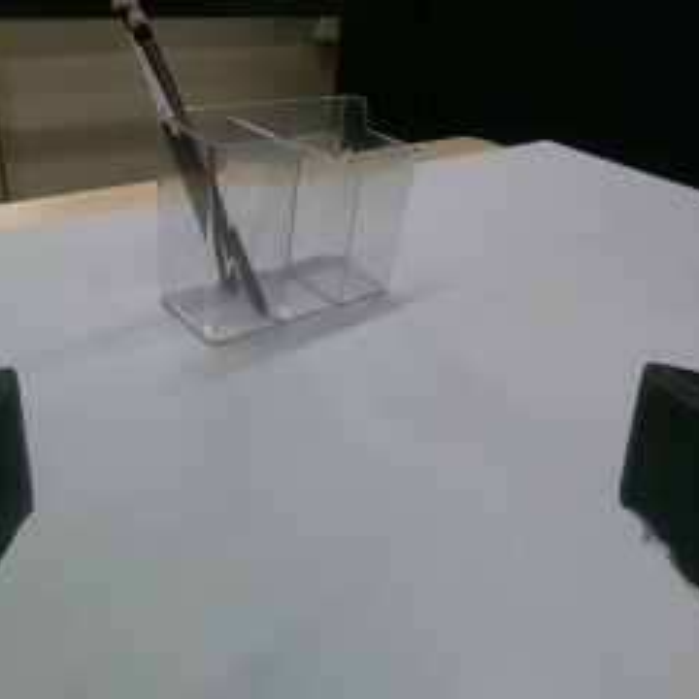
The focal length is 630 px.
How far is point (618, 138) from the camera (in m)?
1.157
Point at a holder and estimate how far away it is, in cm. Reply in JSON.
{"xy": [286, 182], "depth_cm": 28.8}
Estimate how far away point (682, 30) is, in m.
1.016
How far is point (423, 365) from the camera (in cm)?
31.7
